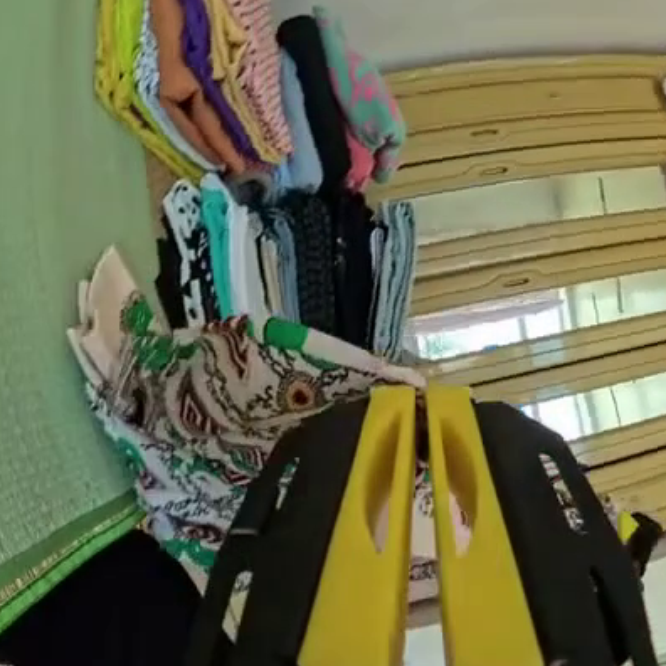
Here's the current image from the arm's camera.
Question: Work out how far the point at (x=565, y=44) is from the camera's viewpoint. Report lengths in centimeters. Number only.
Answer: 133.6

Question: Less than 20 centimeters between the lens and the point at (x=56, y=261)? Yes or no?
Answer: No

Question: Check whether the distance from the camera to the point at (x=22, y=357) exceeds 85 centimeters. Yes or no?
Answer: No

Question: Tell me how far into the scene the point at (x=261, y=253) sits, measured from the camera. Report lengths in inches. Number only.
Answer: 39.8

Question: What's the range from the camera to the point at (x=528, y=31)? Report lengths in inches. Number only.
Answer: 50.3

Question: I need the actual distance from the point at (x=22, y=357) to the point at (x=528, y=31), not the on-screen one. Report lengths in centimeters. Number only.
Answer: 159.1

